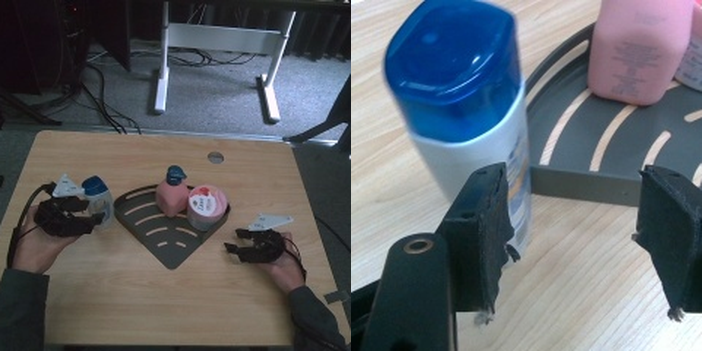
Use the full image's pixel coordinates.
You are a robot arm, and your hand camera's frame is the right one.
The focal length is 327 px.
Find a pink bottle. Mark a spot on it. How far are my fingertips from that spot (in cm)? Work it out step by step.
Where the fingertips would meet: at (572, 201), depth ≈ 11.4 cm
Pink bottle: at (639, 48), depth ≈ 23.5 cm
Forward = object depth − fingertip depth = 23.5 − 11.4 = 12.1 cm
Right of the fingertips ≈ 5.9 cm
Down from the fingertips ≈ -10.3 cm
Distance = √(forward² + right² + down²) = √(12.1² + 5.9² + (-10.3)²) = 17.0 cm
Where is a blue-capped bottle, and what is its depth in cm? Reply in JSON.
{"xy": [467, 113], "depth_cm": 9.0}
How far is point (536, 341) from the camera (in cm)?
20.4
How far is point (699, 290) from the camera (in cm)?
8.1
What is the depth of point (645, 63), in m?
0.245
